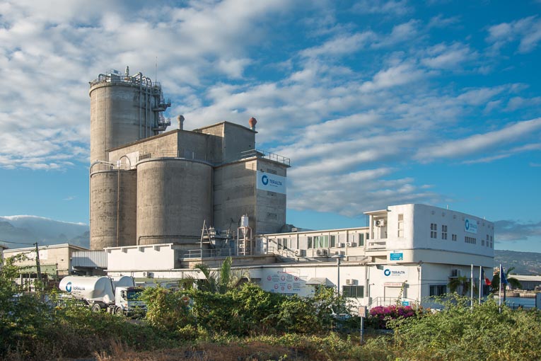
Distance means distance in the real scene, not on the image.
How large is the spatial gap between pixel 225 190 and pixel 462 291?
30.9 meters

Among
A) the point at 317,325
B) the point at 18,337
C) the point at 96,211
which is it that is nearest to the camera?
the point at 18,337

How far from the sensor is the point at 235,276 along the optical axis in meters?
35.8

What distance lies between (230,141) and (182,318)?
4435cm

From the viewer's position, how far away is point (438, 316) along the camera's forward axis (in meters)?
18.4

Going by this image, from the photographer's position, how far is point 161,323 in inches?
812

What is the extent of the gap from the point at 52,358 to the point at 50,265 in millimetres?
55656

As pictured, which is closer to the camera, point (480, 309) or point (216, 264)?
point (480, 309)

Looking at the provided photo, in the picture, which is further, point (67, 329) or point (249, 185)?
point (249, 185)

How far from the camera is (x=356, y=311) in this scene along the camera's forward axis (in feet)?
105

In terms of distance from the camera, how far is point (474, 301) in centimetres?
1830

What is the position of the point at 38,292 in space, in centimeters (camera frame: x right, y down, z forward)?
(-781, 378, 1769)

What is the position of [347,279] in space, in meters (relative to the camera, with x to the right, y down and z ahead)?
(5.61, 7.17, 38.19)

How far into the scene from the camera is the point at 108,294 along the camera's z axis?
3666cm

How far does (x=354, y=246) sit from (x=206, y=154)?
87.9 ft

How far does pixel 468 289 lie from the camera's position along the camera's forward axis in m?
37.9

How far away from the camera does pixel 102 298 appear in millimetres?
36562

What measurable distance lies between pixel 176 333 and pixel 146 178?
4321cm

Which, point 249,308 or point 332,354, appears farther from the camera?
point 249,308

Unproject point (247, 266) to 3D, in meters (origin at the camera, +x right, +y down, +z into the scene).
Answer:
(-1.97, 7.24, 44.22)

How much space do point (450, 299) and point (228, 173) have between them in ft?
141

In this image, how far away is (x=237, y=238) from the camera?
5600 centimetres

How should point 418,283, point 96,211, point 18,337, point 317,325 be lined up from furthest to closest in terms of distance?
point 96,211, point 418,283, point 317,325, point 18,337
